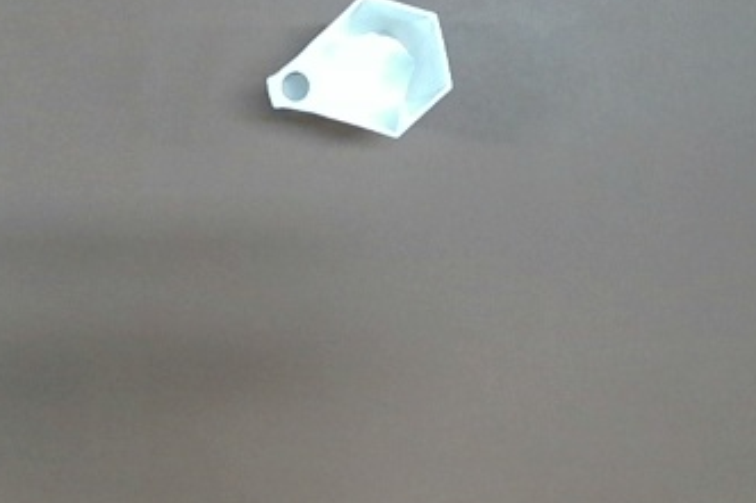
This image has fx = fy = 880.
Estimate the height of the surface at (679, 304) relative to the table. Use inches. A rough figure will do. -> Its height is 0 in.
